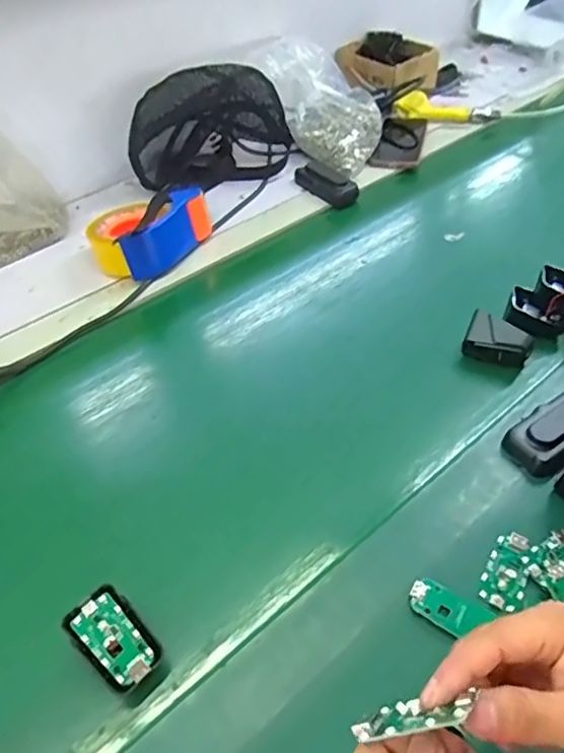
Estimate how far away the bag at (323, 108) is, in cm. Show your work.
Opposite edges: (251, 53), (365, 166)
Real size ~ 25.3 cm
Apparent size = sqrt((365 - 251)**2 + (166 - 53)**2) = 161 px
Focal length ~ 590 px
Depth = focal length * real size / apparent size = 590 * 25.3 / 161 = 92.7 cm
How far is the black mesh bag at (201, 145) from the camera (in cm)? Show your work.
Opposite edges: (129, 160), (281, 104)
Real size ~ 24.5 cm
Apparent size = sqrt((281 - 129)**2 + (160 - 104)**2) = 162 px
Depth = focal length * real size / apparent size = 590 * 24.5 / 162 = 89.2 cm
